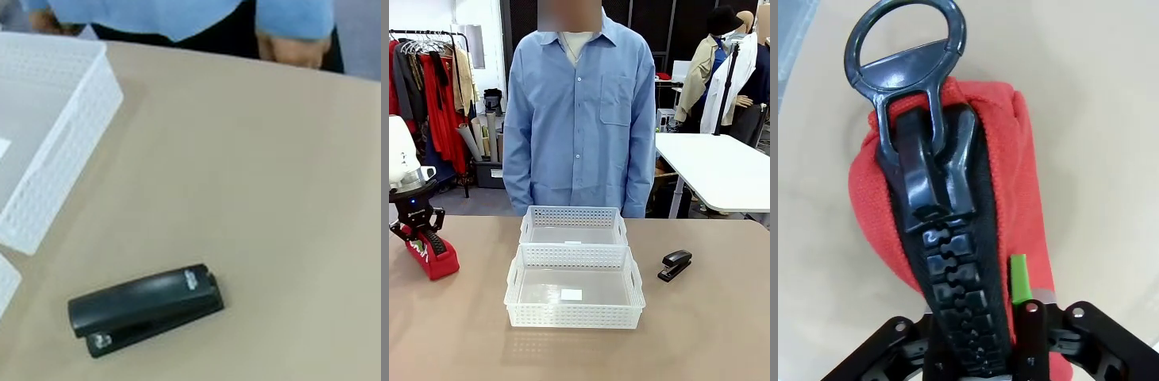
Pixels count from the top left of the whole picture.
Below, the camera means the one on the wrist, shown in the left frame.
1. What length does the stapler at (144, 307) have? Roughly is fine.
Around 11cm, longest side.
